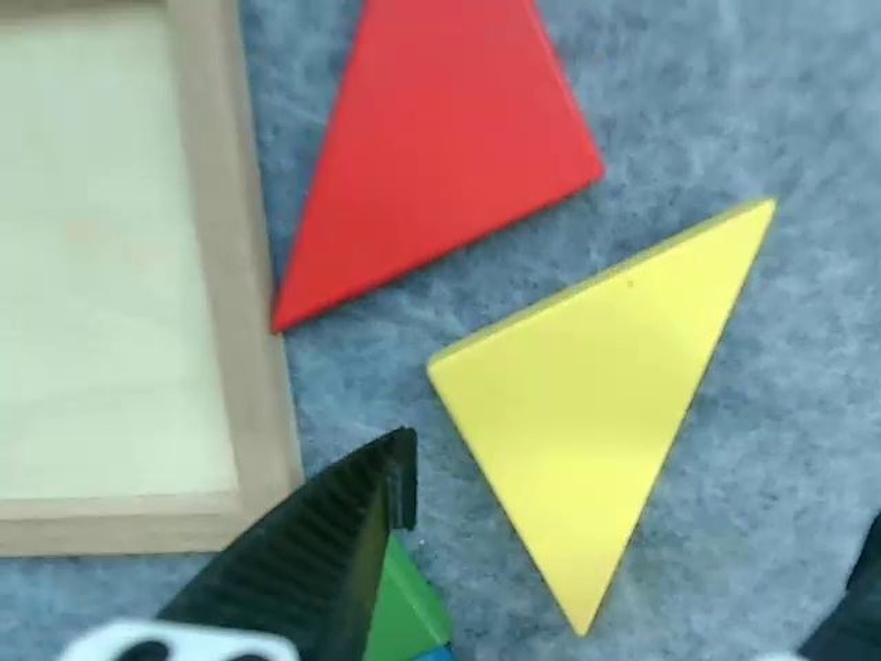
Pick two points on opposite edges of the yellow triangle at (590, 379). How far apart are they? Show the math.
True size ≈ 4.1 cm
Edge pixels: (480, 330), (681, 420)
Size in the image = √((681 − 480)² + (420 − 330)²) = 220 px
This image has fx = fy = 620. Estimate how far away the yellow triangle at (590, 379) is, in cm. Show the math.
Distance from the camera = focal length × true size / size in the image = 620 × 4.1 / 220 = 11.6 cm
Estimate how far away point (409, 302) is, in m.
0.124
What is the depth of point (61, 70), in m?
0.115
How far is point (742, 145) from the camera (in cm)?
11.3
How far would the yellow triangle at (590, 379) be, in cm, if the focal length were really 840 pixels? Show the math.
Distance from the camera = focal length × true size / size in the image = 840 × 4.1 / 220 = 15.7 cm
